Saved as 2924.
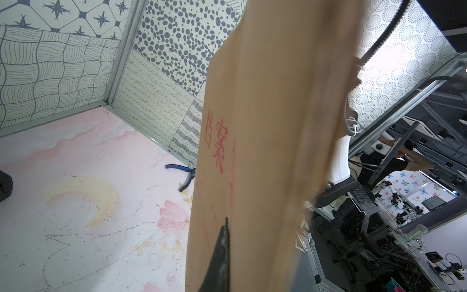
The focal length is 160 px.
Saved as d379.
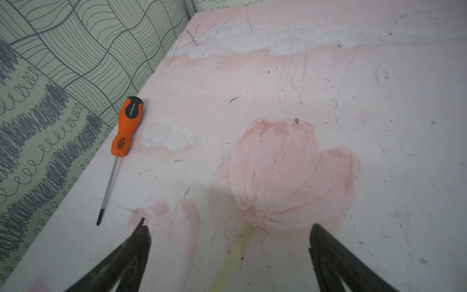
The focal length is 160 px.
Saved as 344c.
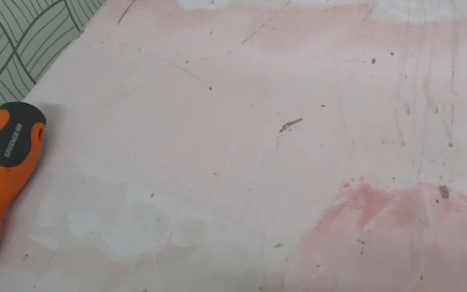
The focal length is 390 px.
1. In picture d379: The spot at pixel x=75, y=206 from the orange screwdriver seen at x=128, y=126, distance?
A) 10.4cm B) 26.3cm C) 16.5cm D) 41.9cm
A
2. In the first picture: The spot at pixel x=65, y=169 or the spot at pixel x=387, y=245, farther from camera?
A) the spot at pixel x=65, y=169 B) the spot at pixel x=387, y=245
B
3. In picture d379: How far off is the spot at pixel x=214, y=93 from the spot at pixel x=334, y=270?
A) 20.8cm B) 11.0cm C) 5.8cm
A
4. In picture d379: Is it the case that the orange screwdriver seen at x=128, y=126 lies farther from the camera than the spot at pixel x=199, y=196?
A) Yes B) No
A
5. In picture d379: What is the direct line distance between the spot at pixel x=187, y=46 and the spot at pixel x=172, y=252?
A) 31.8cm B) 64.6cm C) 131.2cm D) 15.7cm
A
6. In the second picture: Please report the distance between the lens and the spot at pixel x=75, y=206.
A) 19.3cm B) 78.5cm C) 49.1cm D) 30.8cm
A
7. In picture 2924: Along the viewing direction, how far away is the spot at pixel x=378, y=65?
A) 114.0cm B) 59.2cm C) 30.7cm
B
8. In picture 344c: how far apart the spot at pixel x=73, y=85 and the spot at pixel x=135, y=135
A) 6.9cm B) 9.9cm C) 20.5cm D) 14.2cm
A
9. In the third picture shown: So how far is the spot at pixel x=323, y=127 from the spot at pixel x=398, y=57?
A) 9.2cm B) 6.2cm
B
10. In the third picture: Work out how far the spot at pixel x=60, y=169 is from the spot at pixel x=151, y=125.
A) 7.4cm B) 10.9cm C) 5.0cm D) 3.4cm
C
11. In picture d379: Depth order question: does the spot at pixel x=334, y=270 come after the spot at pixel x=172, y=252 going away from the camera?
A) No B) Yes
A
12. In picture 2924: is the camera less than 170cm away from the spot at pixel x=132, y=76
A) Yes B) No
A
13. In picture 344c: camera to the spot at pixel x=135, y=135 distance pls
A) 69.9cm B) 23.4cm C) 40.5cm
B
